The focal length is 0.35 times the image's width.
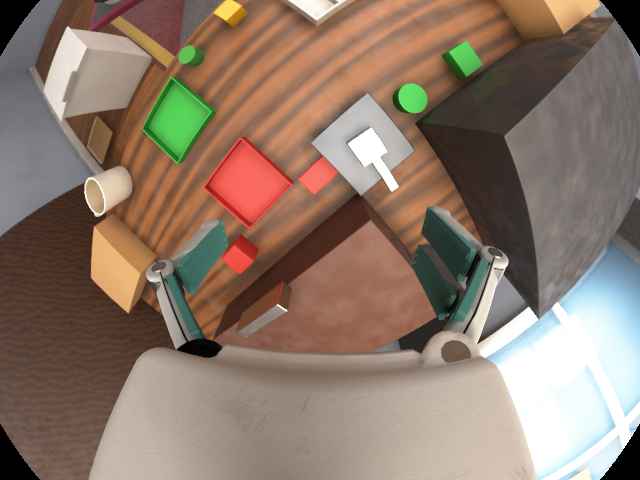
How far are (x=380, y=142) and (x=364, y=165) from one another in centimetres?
4.1

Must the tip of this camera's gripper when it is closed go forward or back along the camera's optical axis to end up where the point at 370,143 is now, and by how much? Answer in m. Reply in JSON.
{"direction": "forward", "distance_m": 0.157}

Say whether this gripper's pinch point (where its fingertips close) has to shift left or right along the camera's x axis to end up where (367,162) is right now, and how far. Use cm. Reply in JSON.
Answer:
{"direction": "right", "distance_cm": 6.7}

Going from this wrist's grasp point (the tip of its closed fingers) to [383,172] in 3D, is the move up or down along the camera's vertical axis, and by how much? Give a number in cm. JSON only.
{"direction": "up", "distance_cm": 9.8}

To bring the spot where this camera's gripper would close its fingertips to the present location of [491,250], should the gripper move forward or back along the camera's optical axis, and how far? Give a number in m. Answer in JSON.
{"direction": "back", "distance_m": 0.056}

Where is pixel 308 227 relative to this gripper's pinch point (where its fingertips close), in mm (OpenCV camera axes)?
(-23, -21, 291)

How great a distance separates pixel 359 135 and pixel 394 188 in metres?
0.098

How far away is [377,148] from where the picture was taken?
0.291 m

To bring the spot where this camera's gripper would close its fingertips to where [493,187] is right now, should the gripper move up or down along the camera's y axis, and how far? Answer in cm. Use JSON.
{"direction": "up", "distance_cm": 6.2}

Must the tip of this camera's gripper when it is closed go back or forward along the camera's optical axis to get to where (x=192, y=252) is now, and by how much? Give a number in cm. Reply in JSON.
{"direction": "back", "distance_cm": 3.6}

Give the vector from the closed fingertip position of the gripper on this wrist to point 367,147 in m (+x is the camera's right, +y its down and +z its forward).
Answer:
(0.066, -0.128, 0.161)

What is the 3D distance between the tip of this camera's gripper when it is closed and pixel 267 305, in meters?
0.222

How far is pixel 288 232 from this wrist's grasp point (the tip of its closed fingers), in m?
0.304

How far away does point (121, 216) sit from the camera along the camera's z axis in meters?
0.414

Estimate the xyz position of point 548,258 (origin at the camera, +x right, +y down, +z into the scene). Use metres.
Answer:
(0.310, 0.025, 0.186)

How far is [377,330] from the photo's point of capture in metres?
0.394

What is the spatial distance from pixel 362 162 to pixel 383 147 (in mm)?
38

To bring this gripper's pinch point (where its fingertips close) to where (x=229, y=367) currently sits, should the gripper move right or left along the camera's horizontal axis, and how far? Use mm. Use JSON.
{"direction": "left", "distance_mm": 19}

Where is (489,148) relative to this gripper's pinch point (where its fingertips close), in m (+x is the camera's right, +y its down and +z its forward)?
(0.167, -0.088, 0.032)

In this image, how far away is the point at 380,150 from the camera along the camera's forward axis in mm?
292
